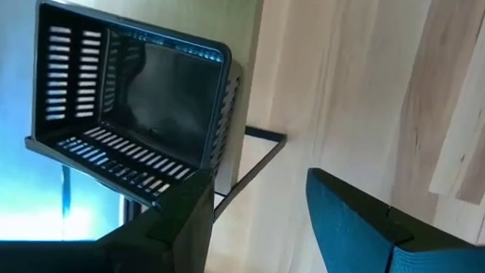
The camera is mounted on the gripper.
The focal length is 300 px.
How much approach distance remains between the fingertips and the black basket at (133, 99) (inches)?
=> 6.1 inches
How far to the left or right of where the gripper is pointing is the black basket at (133, 99) (inches)?
=> left by 4.0 inches
